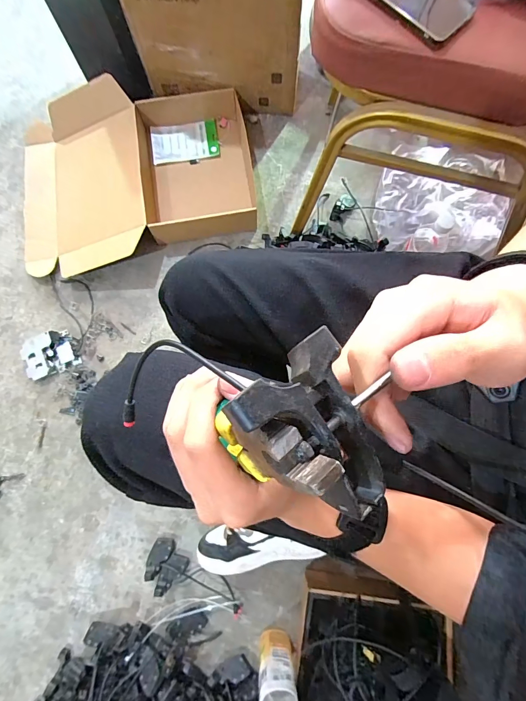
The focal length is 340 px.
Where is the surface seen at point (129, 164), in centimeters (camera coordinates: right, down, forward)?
(-32.7, -45.8, 84.4)

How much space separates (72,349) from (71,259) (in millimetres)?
224

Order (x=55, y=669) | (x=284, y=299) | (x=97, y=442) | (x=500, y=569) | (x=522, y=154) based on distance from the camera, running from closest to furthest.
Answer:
1. (x=500, y=569)
2. (x=97, y=442)
3. (x=284, y=299)
4. (x=522, y=154)
5. (x=55, y=669)

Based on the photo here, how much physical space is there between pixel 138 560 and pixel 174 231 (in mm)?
742

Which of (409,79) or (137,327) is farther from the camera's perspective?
(137,327)

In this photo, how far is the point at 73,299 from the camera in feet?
2.766

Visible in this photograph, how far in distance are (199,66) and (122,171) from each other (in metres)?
0.314

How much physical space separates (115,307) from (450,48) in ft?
2.530

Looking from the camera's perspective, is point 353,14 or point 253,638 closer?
point 353,14

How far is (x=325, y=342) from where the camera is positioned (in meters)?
0.129

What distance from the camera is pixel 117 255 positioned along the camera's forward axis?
80.6 centimetres

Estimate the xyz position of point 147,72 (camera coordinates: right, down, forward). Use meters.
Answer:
(-0.286, -0.690, 0.853)

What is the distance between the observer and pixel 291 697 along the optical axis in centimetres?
57.7

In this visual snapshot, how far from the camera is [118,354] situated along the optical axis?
0.816 m

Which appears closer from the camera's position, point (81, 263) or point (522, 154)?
point (522, 154)

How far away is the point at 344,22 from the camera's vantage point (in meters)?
0.440

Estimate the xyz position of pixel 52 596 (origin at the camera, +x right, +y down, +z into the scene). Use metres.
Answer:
(-0.436, 0.510, 0.713)

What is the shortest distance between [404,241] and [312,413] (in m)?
0.875

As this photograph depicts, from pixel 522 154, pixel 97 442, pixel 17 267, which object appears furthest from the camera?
pixel 17 267

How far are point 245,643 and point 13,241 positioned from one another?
1079 mm

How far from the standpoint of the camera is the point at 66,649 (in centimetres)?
69.2

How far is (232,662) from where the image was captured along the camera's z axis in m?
0.682

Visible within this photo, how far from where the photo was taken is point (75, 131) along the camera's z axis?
0.904m
